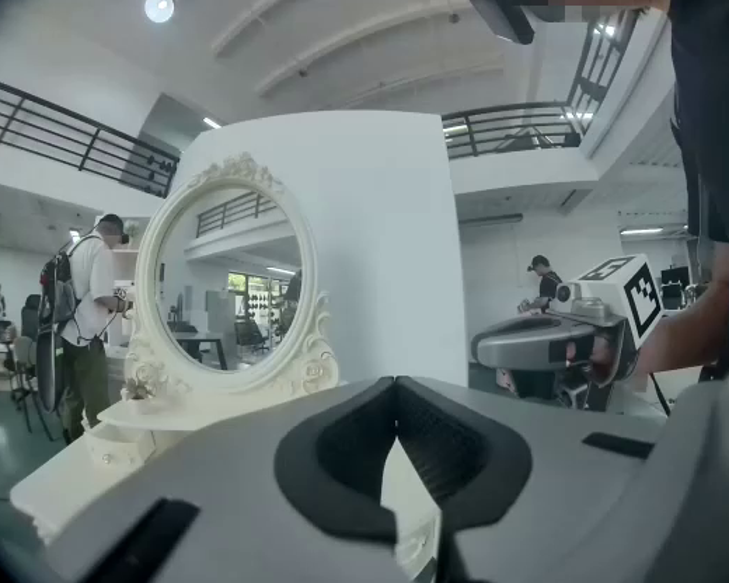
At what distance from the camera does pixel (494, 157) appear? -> ~210.2 cm
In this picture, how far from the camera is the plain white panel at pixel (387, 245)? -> ~88.5 cm
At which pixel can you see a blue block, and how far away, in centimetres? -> I can't tell, because I don't see any blue block.
